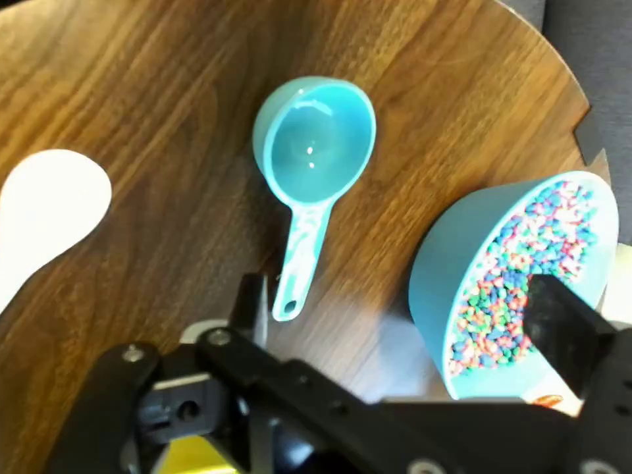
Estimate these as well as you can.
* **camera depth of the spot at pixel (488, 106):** 330 millimeters
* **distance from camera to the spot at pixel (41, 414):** 230 millimeters
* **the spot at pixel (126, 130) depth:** 207 millimeters
